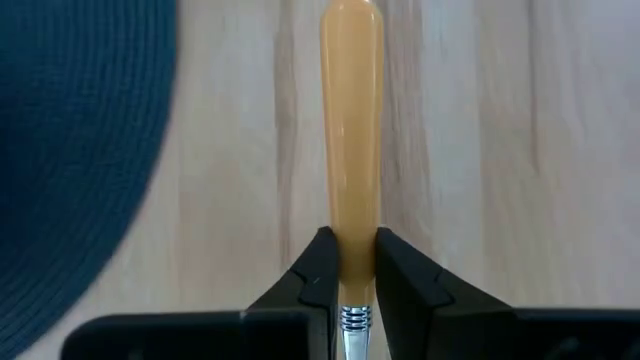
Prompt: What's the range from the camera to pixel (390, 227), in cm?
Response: 13.6 cm.

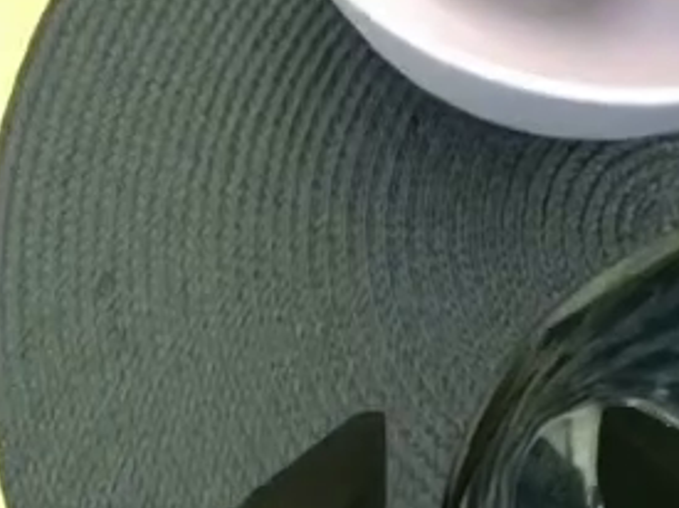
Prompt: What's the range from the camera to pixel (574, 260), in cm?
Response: 20.5 cm.

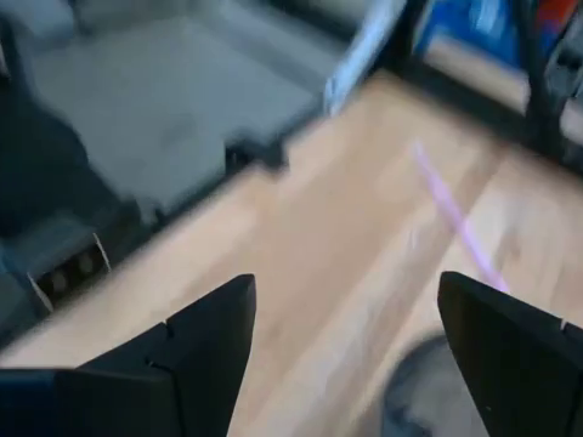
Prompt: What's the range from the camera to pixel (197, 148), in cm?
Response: 162.7 cm.

